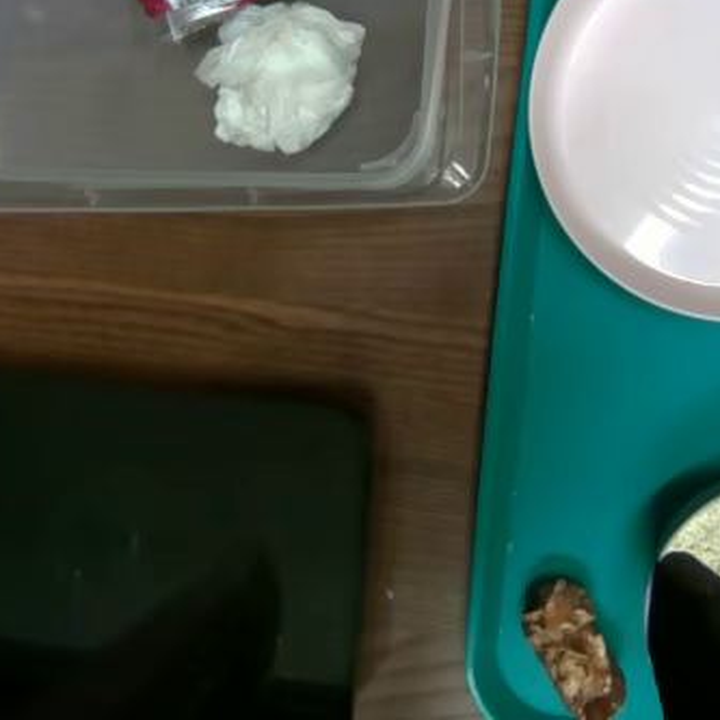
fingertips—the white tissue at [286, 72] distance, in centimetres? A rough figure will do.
27

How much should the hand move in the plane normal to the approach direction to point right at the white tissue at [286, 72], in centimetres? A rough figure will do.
left 8 and up 4

